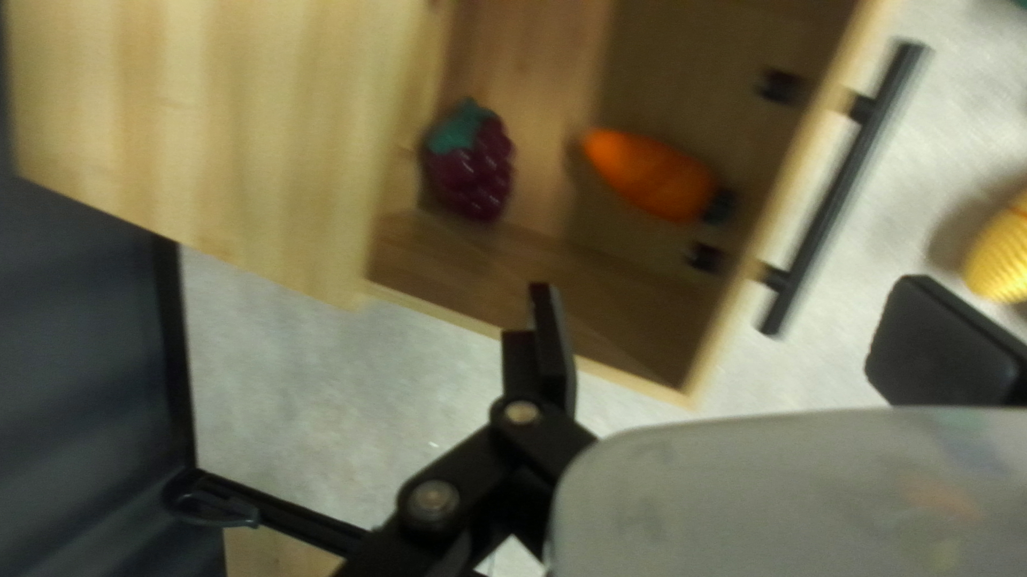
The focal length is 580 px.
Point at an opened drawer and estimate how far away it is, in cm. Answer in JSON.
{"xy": [737, 295], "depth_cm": 19.9}
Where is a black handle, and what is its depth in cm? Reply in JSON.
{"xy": [845, 192], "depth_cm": 23.3}
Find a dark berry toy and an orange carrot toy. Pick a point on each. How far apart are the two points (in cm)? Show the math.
Dark berry toy: at (472, 166), depth ≈ 32.4 cm
Orange carrot toy: at (652, 176), depth ≈ 30.5 cm
Difference in the image plane ≈ 9.7 cm
Depth difference = 32.4 - 30.5 = 1.9 cm
Straight-line distance = sqrt(difference in the image plane^2 + depth difference^2) = sqrt(9.7^2 + 1.9^2) = 9.9 cm
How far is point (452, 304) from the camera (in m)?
0.235
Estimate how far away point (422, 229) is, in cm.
31.1
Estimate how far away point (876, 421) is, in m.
0.081
